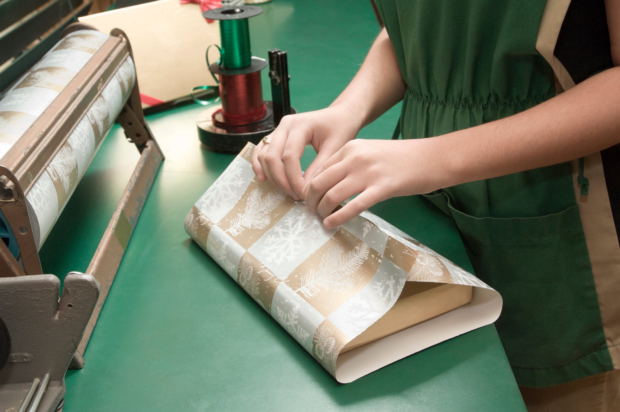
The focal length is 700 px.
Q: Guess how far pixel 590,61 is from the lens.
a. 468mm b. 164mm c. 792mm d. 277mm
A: c
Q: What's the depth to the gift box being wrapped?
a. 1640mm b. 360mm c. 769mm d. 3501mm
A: c
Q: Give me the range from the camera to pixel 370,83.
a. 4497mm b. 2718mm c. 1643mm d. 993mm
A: d
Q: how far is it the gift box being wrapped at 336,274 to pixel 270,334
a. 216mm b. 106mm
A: b
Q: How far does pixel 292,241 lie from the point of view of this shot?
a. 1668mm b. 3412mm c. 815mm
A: c
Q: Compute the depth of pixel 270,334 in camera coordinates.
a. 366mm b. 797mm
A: b
